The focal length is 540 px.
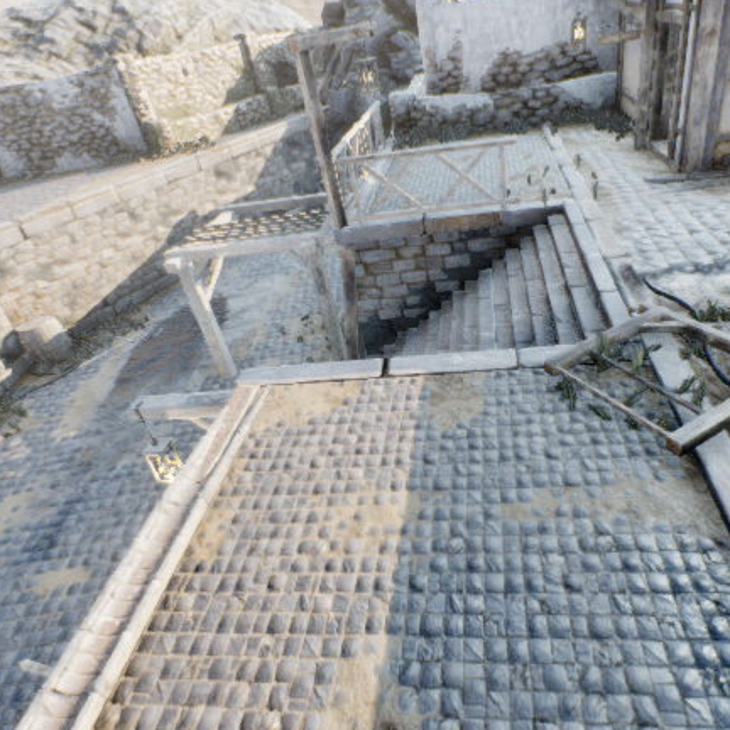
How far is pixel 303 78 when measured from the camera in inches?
338

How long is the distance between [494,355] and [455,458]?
5.05 ft

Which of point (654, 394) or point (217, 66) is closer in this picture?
point (654, 394)

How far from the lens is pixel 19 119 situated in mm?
20439

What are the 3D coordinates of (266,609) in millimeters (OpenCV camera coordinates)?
(-645, 1633, 3658)

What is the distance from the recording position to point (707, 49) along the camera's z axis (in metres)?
7.76

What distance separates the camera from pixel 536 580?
11.1ft

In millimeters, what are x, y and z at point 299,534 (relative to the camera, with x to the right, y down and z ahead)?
(-476, 1289, 4132)

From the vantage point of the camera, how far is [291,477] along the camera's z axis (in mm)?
4689

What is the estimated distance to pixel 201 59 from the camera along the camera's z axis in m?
21.9

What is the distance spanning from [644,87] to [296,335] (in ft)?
30.4

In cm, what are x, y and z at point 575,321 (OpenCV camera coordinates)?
(259, -52, 642)

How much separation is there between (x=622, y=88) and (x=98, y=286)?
15243mm

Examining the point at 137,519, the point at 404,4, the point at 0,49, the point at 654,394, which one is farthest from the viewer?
the point at 0,49

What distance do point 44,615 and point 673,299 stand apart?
943 centimetres

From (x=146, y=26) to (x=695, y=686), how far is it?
32.0 metres

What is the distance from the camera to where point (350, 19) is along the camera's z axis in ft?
75.1

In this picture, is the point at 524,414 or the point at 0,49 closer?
the point at 524,414

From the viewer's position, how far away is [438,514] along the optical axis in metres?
4.00

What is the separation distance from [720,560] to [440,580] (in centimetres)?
177

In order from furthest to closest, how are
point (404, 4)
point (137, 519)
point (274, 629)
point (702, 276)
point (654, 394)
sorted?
point (404, 4), point (137, 519), point (702, 276), point (654, 394), point (274, 629)

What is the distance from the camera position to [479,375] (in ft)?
17.6

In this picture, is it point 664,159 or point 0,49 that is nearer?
point 664,159
